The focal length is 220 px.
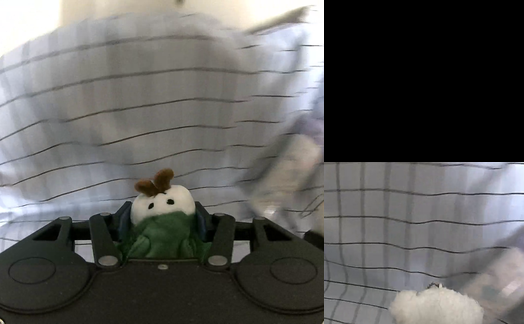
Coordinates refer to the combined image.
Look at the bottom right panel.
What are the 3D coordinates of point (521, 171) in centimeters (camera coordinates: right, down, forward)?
(11.4, -9.1, 24.3)

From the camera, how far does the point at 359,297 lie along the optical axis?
33.5 centimetres

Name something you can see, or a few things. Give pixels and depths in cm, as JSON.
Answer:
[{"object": "fluffy white plush", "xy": [435, 320], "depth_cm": 10.6}]

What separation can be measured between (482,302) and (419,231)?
0.403ft

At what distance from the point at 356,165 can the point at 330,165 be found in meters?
0.038

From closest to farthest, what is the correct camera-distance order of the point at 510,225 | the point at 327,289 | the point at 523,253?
1. the point at 523,253
2. the point at 510,225
3. the point at 327,289

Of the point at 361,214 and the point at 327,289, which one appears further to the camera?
the point at 327,289

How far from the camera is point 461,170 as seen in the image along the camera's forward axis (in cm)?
26.4

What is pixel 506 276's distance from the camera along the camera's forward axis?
239 millimetres

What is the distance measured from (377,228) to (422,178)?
9.2 centimetres

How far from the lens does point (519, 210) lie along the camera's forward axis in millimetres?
266

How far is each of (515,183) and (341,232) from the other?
0.790 feet

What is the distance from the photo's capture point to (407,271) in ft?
1.071

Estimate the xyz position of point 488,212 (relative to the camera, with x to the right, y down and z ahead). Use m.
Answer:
(0.079, -0.039, 0.268)

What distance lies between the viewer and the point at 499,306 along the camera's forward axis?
0.242 metres

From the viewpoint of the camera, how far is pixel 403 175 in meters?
0.270

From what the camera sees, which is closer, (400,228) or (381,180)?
(381,180)

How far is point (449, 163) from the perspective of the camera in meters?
0.261
